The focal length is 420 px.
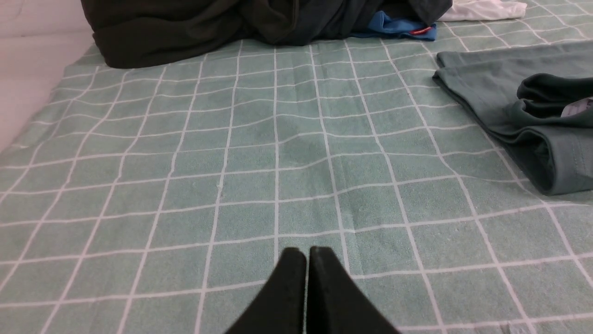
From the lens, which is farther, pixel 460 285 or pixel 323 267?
pixel 460 285

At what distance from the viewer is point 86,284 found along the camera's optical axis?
0.925 ft

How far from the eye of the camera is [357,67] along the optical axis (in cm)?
50.1

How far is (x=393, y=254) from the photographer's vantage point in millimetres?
278

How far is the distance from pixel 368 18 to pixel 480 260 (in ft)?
1.264

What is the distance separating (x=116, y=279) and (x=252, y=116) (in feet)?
0.697

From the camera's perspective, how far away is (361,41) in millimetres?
559

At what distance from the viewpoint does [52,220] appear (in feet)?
1.099

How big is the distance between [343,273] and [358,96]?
36.6 cm

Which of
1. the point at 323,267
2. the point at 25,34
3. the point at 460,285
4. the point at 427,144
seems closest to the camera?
the point at 323,267

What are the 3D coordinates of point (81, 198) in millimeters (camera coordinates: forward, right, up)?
(354, -183, -22)

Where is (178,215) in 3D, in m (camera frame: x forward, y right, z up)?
(0.328, -0.094, -0.034)

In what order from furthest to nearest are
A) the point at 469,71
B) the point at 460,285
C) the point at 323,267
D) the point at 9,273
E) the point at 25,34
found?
the point at 25,34 → the point at 469,71 → the point at 9,273 → the point at 460,285 → the point at 323,267

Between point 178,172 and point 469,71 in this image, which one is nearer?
point 178,172

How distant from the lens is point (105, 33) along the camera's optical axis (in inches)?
21.30

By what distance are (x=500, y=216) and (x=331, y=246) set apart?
0.121 metres

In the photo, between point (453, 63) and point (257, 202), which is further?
point (453, 63)

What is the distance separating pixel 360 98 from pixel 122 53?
32.5cm

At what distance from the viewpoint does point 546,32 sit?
52.8cm

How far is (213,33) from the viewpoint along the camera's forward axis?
56.3 cm

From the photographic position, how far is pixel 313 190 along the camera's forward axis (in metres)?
0.335

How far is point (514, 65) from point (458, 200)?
0.233 metres

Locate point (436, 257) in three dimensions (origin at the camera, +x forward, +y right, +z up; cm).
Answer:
(27.3, 8.9, -5.6)
